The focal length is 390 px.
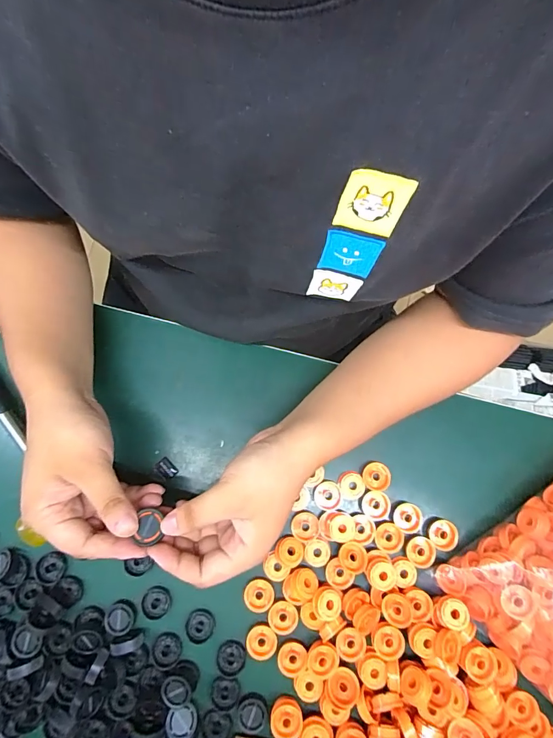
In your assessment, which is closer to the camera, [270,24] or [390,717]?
[270,24]

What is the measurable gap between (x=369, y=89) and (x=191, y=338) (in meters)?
0.274

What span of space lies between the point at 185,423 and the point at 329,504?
0.158 metres

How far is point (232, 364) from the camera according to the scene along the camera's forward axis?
0.389m

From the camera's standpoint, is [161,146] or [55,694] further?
[55,694]

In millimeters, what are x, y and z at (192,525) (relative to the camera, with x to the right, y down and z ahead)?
(-58, 108, 267)

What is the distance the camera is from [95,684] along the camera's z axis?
31.7 centimetres

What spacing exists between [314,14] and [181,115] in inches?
3.06

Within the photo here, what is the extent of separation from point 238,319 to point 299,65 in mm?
221

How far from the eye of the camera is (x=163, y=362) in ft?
1.278

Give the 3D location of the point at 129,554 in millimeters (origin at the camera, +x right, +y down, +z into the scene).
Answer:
(-106, 134, 278)

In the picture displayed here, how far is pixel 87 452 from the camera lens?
0.273m

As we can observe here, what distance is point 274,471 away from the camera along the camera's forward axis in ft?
0.899

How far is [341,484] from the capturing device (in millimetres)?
363

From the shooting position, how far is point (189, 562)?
0.274 meters

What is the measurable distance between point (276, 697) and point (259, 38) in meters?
0.460

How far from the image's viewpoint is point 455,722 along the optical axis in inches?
11.96

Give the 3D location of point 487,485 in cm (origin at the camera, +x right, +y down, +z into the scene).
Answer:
(20.0, 11.0, 36.6)

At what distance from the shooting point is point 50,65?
0.186m

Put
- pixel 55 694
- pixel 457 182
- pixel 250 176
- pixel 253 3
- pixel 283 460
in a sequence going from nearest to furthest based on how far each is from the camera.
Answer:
pixel 253 3, pixel 457 182, pixel 250 176, pixel 283 460, pixel 55 694

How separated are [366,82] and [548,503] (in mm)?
359

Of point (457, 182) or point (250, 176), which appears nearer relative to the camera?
point (457, 182)

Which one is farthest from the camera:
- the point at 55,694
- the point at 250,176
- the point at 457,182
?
the point at 55,694
